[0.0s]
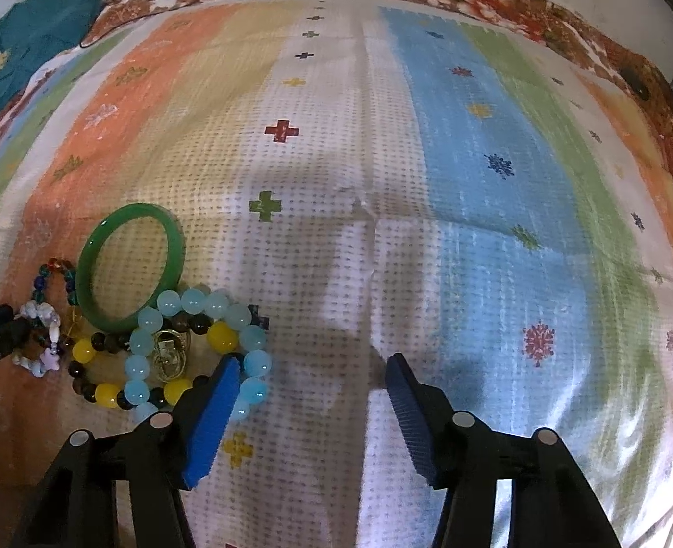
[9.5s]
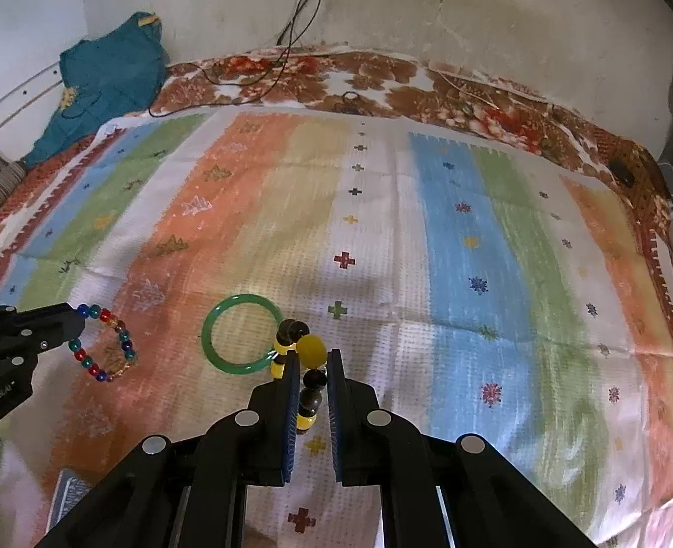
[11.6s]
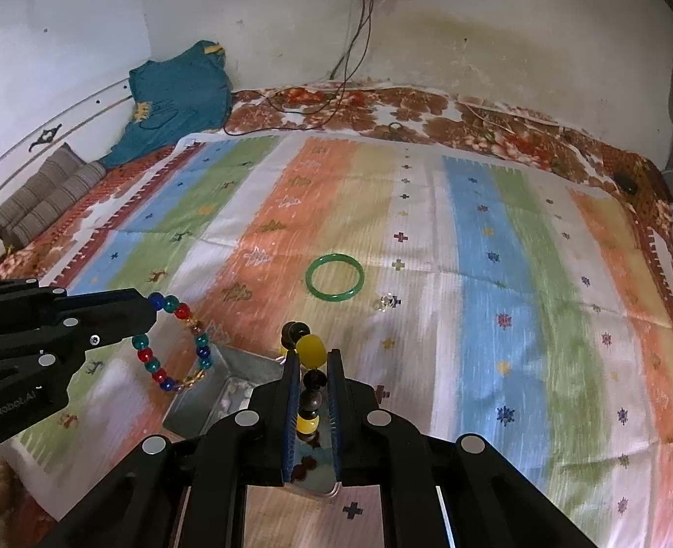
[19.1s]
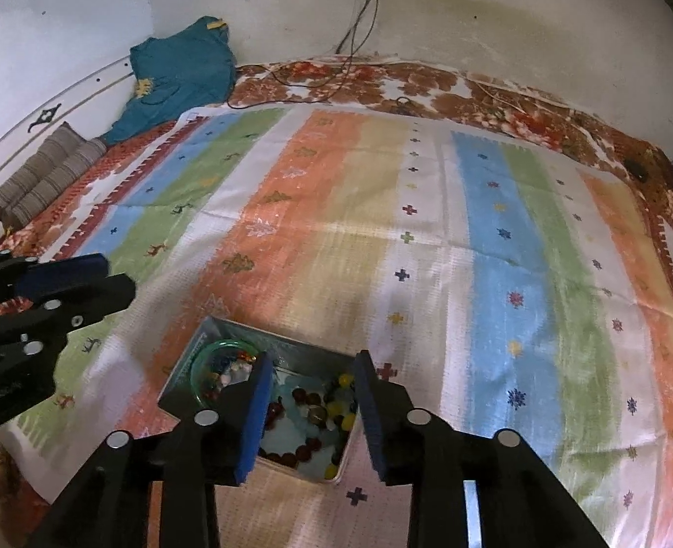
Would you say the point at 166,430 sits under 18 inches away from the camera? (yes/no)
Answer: yes
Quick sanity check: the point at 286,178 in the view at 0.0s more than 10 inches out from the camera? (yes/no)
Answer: no
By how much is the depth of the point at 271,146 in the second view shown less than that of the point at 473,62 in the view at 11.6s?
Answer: 10.8 inches
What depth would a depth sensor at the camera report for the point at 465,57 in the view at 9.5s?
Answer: 24.1 inches
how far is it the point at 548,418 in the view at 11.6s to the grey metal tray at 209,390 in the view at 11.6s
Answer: 13.7 inches
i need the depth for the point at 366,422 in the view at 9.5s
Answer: 2.9 inches
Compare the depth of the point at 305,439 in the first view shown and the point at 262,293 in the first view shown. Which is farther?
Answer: the point at 262,293 in the first view shown
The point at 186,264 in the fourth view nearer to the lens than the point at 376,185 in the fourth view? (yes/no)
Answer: yes
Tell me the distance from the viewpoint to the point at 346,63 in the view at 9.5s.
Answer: 25.4 inches
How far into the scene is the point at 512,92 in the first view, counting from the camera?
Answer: 8.7 inches
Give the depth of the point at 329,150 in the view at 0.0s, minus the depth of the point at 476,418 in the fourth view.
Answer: -2.6 inches
